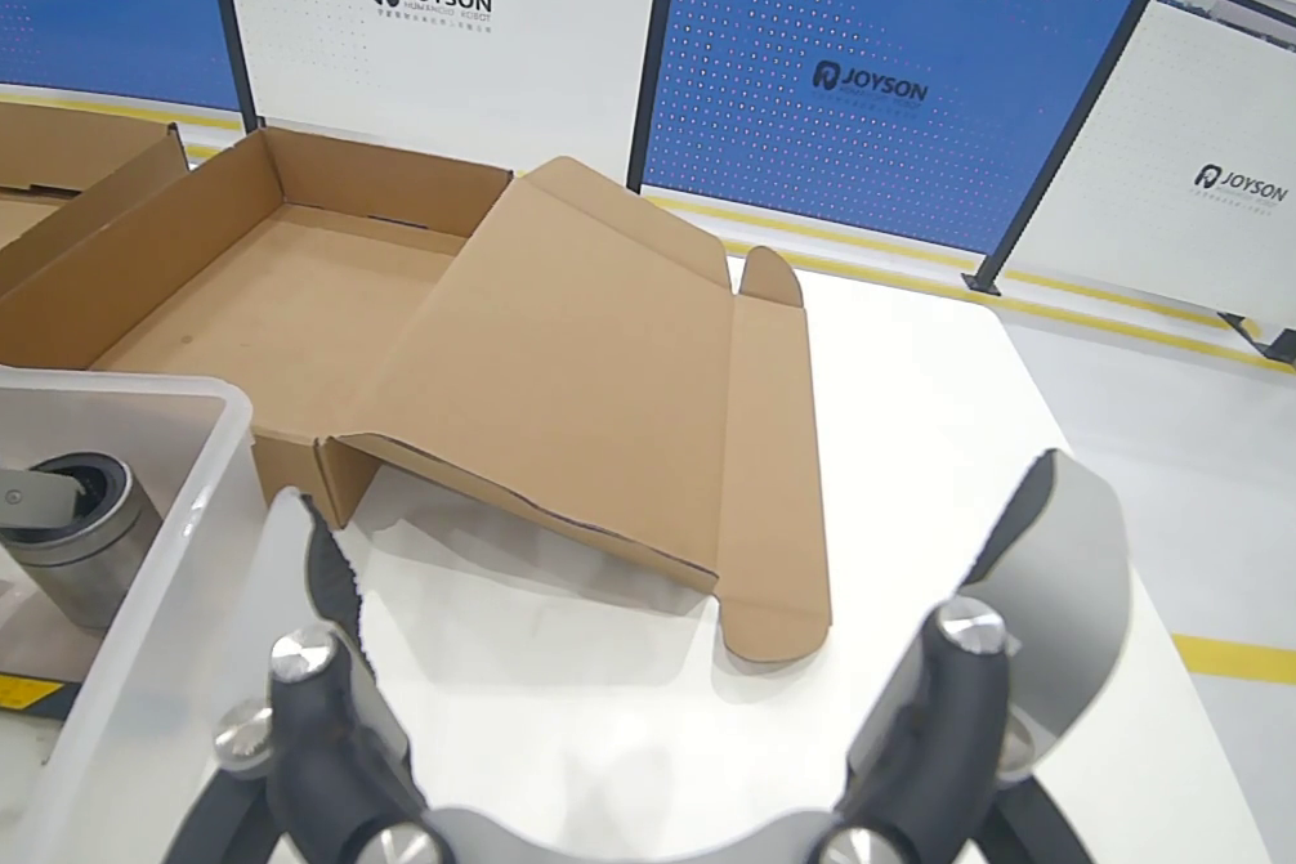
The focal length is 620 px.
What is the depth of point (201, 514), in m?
0.213
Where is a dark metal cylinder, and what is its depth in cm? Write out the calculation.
Position in the image: (85, 564)
Opposite edges: (45, 591), (120, 461)
Size in pixels = sqrt((120 - 45)^2 + (591 - 461)^2) = 150 px
Physical size ≈ 5.9 cm
Depth = focal length * physical size / size in pixels = 620 * 5.9 / 150 = 24.4 cm
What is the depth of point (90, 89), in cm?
221.5
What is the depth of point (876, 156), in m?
2.158
